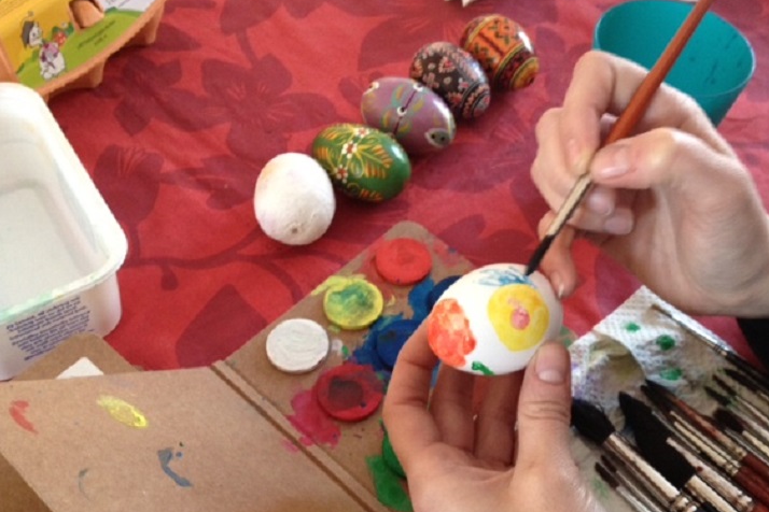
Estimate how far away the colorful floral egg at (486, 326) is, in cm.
35.5
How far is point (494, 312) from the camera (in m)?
0.333
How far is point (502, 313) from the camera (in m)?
0.333
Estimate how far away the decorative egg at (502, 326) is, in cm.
35.5
